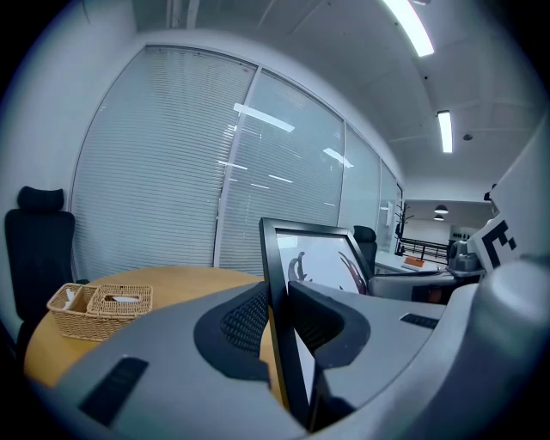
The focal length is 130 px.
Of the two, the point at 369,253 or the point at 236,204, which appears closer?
the point at 236,204

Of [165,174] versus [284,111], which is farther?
[284,111]

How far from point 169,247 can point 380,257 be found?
2229 millimetres

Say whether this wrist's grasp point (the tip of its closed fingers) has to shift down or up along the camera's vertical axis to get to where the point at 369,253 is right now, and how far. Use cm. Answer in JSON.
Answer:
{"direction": "down", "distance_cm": 30.8}

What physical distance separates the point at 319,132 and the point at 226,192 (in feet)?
3.162

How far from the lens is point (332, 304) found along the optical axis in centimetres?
6.4

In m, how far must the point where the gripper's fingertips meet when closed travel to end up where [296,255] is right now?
0.027

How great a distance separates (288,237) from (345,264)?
0.252 feet

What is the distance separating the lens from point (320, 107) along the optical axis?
1007 millimetres

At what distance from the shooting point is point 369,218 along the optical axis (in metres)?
1.561

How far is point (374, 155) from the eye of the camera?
1563 mm

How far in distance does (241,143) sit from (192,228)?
0.582m

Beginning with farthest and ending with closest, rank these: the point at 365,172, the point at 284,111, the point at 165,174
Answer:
1. the point at 365,172
2. the point at 284,111
3. the point at 165,174

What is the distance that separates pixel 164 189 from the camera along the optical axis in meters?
0.554

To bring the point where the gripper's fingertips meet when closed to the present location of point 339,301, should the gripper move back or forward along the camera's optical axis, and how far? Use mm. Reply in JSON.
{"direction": "back", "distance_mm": 44}

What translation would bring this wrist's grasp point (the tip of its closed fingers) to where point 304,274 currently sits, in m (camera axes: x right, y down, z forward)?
(0.020, 0.001, 0.009)

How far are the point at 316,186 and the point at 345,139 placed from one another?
2.473 feet

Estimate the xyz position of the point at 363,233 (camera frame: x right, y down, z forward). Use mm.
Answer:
(905, 145, 1196)

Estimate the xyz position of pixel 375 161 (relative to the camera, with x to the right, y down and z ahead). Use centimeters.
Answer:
(149.3, -86.5, 157.9)

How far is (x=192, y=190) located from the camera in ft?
2.062

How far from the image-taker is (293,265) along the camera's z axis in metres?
0.122

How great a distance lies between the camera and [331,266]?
132mm

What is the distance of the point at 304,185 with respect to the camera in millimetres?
974

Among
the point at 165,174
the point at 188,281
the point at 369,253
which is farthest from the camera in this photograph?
the point at 369,253

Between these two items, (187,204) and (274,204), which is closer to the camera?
(187,204)

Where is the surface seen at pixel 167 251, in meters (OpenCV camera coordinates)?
(-0.599, 0.177, 0.582)

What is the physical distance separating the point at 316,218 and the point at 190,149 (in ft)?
3.346
